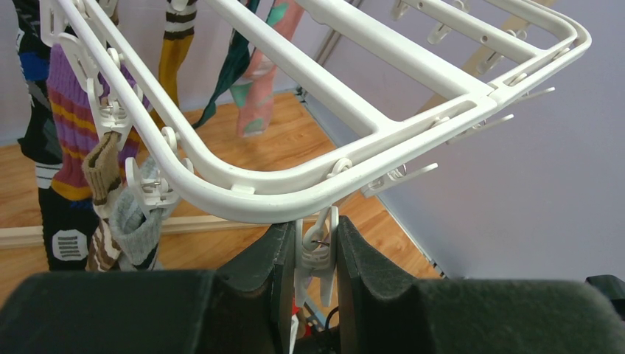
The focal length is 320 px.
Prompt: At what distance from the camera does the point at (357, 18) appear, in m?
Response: around 0.242 m

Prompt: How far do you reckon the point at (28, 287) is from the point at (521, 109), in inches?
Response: around 30.2 in

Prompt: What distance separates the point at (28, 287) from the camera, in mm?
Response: around 33 mm

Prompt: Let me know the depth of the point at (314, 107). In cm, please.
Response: around 97.9 cm

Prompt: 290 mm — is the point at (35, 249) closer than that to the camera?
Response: no

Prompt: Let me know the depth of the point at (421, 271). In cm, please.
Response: around 79.8 cm

